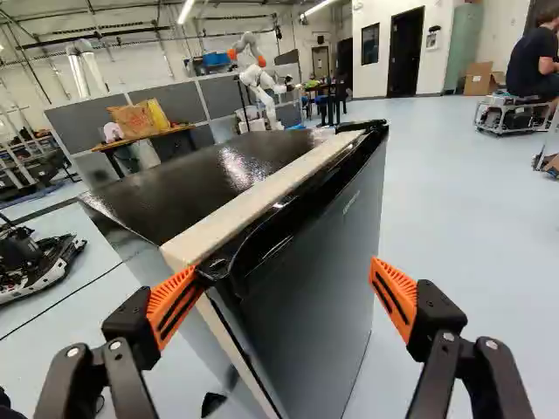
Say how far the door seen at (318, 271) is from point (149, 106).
roughly 2.48 meters
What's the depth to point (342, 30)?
roughly 7.56 meters
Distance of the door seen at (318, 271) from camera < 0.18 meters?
no
